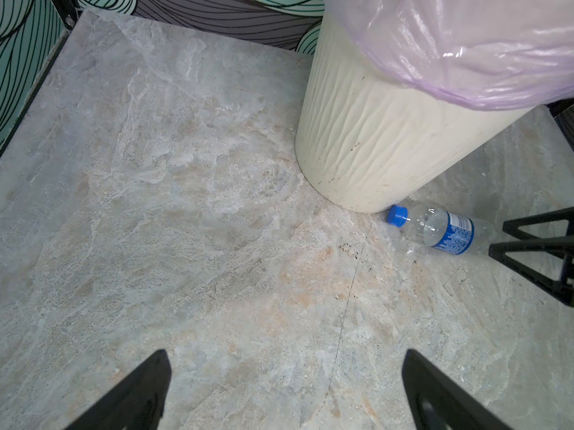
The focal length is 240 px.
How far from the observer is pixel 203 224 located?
331mm

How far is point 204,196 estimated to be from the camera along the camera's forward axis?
34.9cm

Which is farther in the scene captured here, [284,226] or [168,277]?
[284,226]

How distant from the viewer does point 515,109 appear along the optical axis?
0.646 ft

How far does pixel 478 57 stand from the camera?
6.52 inches

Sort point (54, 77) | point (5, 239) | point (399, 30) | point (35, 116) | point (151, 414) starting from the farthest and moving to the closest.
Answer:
point (54, 77)
point (35, 116)
point (5, 239)
point (399, 30)
point (151, 414)

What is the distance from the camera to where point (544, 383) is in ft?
1.11

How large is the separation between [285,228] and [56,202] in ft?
0.96

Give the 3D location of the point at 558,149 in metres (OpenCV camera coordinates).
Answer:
(0.657, -0.147, 0.591)

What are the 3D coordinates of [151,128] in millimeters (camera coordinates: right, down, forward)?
(-211, -125, 378)

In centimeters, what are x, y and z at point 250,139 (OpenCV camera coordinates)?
(-6.2, -11.7, 40.8)

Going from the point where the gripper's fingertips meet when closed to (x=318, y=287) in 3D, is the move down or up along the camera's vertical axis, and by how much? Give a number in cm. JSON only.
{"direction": "down", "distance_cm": 4.0}

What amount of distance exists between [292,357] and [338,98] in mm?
282

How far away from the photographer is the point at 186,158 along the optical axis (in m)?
0.37

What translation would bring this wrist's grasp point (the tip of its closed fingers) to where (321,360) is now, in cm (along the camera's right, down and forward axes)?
(4.4, 11.4, 19.9)

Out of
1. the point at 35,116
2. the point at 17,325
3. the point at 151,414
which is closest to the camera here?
the point at 151,414

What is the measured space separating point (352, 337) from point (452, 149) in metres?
0.23

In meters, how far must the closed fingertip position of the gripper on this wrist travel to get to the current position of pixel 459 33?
0.21

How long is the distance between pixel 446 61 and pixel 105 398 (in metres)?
0.25

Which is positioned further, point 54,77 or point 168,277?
point 54,77

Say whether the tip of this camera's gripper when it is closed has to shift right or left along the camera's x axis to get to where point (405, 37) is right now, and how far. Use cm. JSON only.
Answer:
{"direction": "right", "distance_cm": 8.6}

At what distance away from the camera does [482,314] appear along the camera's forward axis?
0.36 m

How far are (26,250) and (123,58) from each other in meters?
0.33

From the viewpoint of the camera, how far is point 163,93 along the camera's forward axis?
0.41 m

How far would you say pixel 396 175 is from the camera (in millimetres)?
291

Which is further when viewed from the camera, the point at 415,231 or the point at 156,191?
the point at 415,231

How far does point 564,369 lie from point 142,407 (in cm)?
56.0
